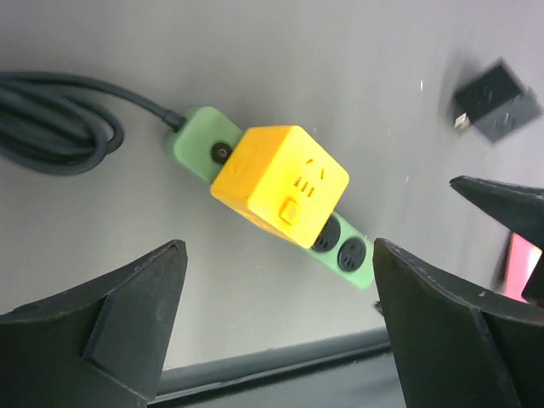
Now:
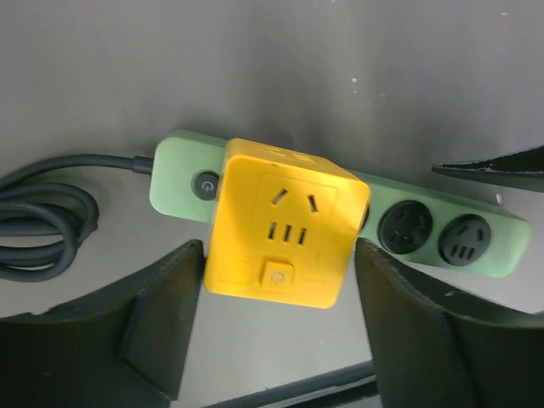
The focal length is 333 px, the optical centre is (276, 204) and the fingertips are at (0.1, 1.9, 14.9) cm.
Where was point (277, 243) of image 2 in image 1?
[297, 190]
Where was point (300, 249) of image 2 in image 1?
[307, 199]
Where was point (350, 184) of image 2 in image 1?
[342, 170]
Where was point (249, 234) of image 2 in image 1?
[283, 177]
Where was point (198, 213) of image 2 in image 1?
[204, 171]
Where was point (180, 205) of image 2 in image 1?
[195, 159]
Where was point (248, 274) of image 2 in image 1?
[273, 204]
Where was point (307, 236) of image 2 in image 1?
[313, 193]
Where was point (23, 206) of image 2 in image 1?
[68, 105]
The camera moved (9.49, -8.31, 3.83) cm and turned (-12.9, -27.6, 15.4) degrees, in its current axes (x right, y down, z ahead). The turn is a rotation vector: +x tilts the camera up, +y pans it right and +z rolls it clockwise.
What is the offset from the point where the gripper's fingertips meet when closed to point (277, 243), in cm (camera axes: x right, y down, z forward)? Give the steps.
Same point in image 1: (297, 190)
Lens distortion: small
Without the rotation = (297, 190) rotated by (12.9, 27.6, -15.4) degrees = (464, 72)
Shift in x = 464 - 277 = 187 px
Pixels from centre = 464 - 276 = 188 px
Depth = (focal length * move right - pixels from centre * move ahead) / shift = (333 * 9.49 - 188 * 3.83) / 187 = (3160.17 - 720.04) / 187 = 2440.13 / 187 = 13.0 cm
Right of the camera = (x - centre x) * depth / focal length = (277 - 276) * 13.0 / 333 = 0.0 cm
Down from the camera = (y - centre y) * depth / focal length = (243 - 204) * 13.0 / 333 = 1.5 cm
From the fingertips = (right, down, depth) - fingertips = (0.0, 1.5, 13.0) - (0.1, 1.9, 14.9) = (-0.1, -0.4, -1.9) cm
Between the fingers? maybe
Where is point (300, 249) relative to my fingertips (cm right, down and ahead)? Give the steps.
Same point in image 1: (307, 199)
Lens distortion: small
Without the rotation = (307, 199) rotated by (12.9, 27.6, -15.4) degrees = (480, 78)
Shift in x = 480 - 300 = 180 px
Pixels from centre = 480 - 276 = 204 px
Depth = (focal length * move right - pixels from centre * move ahead) / shift = (333 * 9.49 - 204 * 3.83) / 180 = (3160.17 - 781.32) / 180 = 2378.85 / 180 = 13.2 cm
Right of the camera = (x - centre x) * depth / focal length = (300 - 276) * 13.2 / 333 = 1.0 cm
Down from the camera = (y - centre y) * depth / focal length = (249 - 204) * 13.2 / 333 = 1.8 cm
From the fingertips = (right, down, depth) - fingertips = (1.0, 1.8, 13.2) - (0.1, 1.9, 14.9) = (0.9, -0.1, -1.7) cm
Between the fingers? maybe
